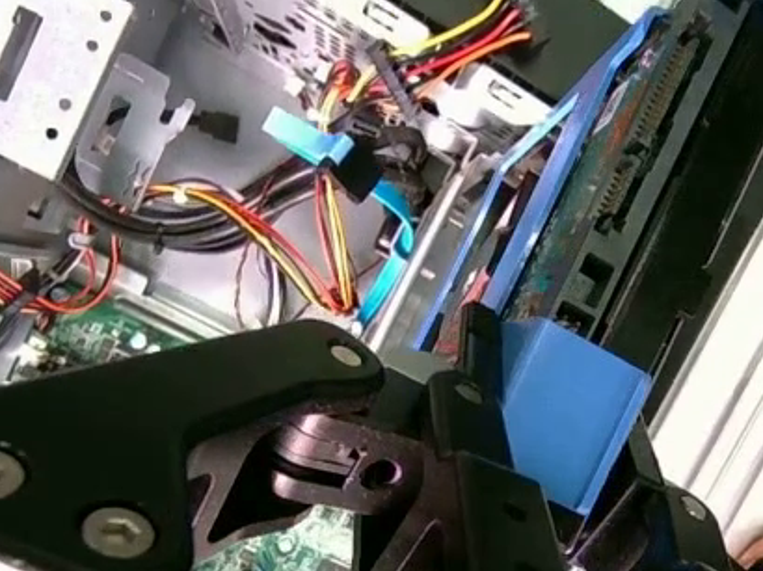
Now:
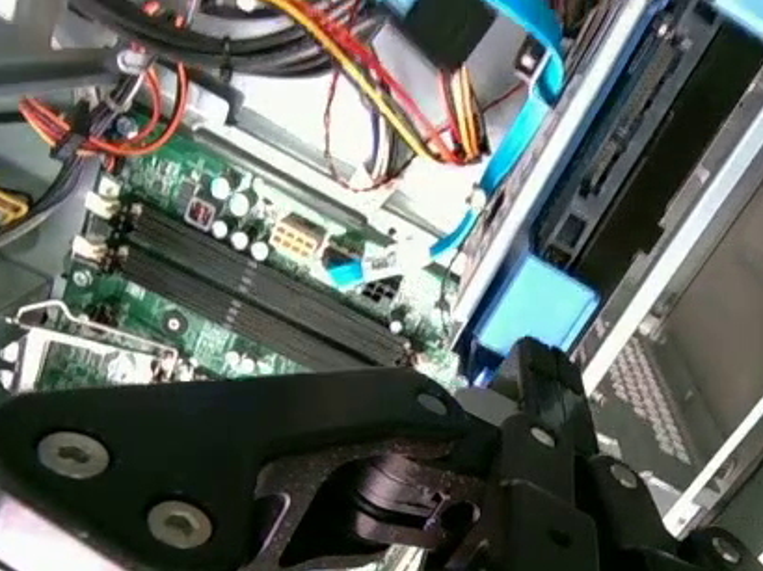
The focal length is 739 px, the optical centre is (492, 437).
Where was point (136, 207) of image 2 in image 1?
[61, 358]
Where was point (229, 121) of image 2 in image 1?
[146, 293]
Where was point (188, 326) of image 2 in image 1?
hidden
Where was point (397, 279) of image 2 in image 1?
hidden
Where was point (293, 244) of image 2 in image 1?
hidden
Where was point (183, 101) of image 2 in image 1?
[112, 275]
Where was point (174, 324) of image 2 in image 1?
hidden
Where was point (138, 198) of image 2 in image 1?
[63, 351]
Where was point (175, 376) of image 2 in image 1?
hidden
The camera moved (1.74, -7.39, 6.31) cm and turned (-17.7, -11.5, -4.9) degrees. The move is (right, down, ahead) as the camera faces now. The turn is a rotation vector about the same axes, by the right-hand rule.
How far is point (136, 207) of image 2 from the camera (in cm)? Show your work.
In image 1: (61, 358)
Lens distortion: small
Corrected for the turn = (61, 358) rotated by (17.7, 11.5, 4.9) degrees = (231, 98)
Parallax in y = 98 − 207 = -109 px
Pixels from centre = 98 − 437 = -339 px
Depth = (focal length × move down − pixels from centre × move ahead) / parallax = (739 × (-7.39) − (-339) × 6.31) / (-109) = (-5461.21 − (-2139.09)) / (-109) = -3322.12 / (-109) = 30.5 cm
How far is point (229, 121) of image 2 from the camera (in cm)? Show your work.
In image 1: (146, 293)
Lens distortion: small
Corrected for the turn = (146, 293) rotated by (17.7, 11.5, 4.9) degrees = (309, 27)
Parallax in y = 27 − 121 = -94 px
Pixels from centre = 27 − 437 = -410 px
Depth = (focal length × move down − pixels from centre × move ahead) / parallax = (739 × (-7.39) − (-410) × 6.31) / (-94) = (-5461.21 − (-2587.1)) / (-94) = -2874.11 / (-94) = 30.6 cm
